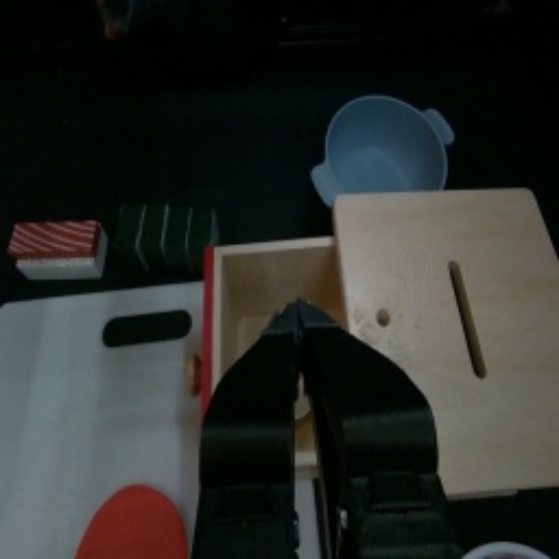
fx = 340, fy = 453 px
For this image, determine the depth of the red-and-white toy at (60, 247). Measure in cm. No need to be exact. 32
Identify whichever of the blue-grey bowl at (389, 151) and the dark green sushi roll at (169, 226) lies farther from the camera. blue-grey bowl
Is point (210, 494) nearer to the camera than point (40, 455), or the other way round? point (210, 494)
